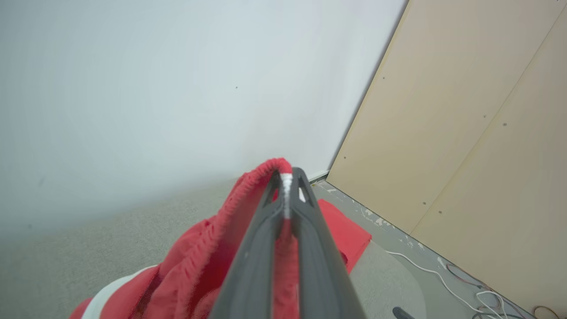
I want to know how far the spot at pixel [54, 73] is from the camera.
A) 151 millimetres B) 316 millimetres
B
What is the Euclidean distance between the spot at pixel [131, 92] and the spot at pixel [77, 234]?
A) 545 millimetres B) 133 millimetres C) 269 millimetres D) 1105 millimetres
C
Find the difference in distance from the camera, the spot at pixel [131, 92] versus the spot at pixel [66, 75].
A) 83 millimetres B) 59 millimetres
A
From this vantage point, how far off is the spot at pixel [106, 112]?
A) 1626 millimetres B) 396 millimetres C) 195 millimetres D) 802 millimetres
B
Find the depth of the spot at pixel [77, 234].
A) 317 millimetres B) 677 millimetres C) 148 millimetres
A
At what distance from the camera does the spot at pixel [49, 55] appear?
A) 429 millimetres B) 303 millimetres
B
Camera distance of the spot at pixel [109, 36]?
A) 180 millimetres B) 347 millimetres
B
